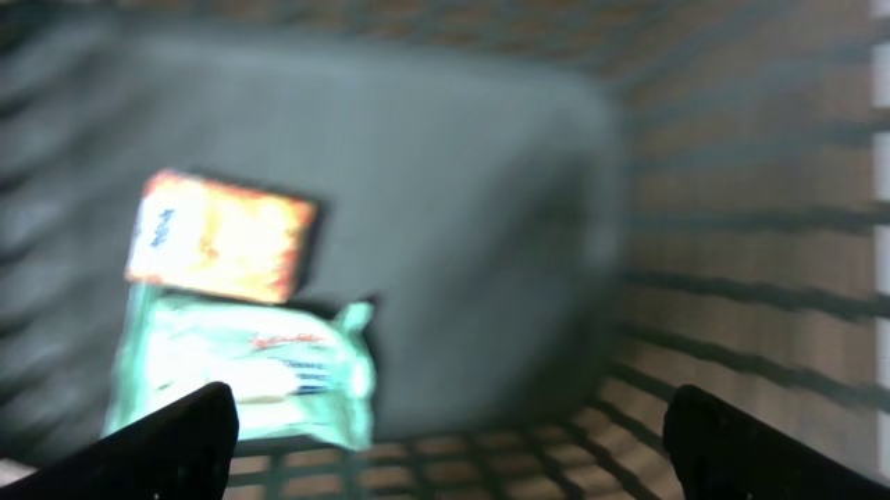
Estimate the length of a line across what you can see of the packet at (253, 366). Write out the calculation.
Physical size ≈ 12.5 cm
Opposite edges: (119, 358), (373, 375)
Size in pixels = sqrt((373 - 119)^2 + (375 - 358)^2) = 255 px
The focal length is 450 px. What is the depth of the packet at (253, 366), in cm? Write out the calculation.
Depth = focal length * physical size / size in pixels = 450 * 12.5 / 255 = 22.1 cm
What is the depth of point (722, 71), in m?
0.224
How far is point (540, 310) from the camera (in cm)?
29.6
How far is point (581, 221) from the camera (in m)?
0.303
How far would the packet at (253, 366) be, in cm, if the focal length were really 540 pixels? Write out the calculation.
Depth = focal length * physical size / size in pixels = 540 * 12.5 / 255 = 26.5 cm
